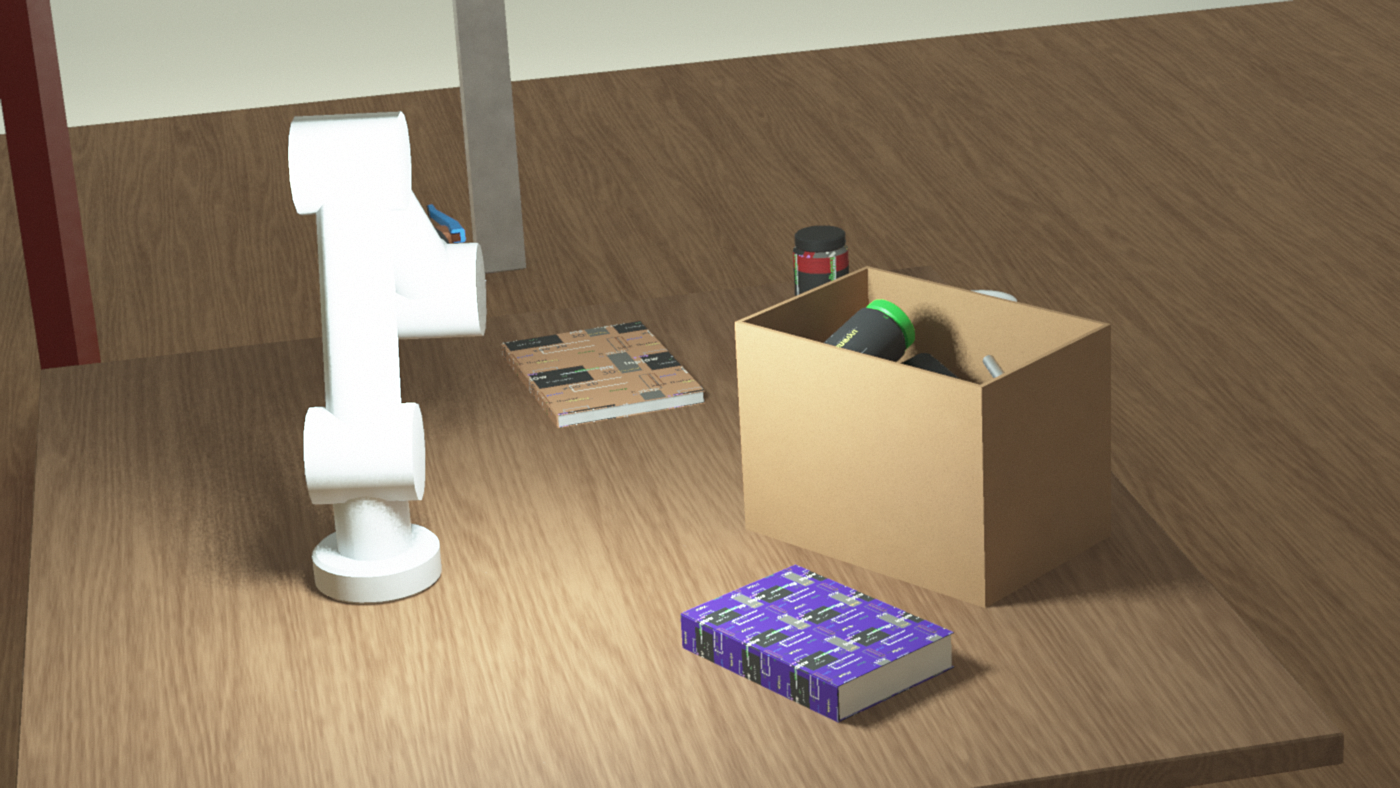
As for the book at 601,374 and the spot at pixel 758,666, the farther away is the book at 601,374.
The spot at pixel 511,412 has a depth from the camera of 10.2 ft.
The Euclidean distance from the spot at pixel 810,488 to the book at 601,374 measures 1.7 ft.
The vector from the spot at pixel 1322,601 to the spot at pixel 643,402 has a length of 5.1 ft.
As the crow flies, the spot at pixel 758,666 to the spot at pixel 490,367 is 2.9 ft.
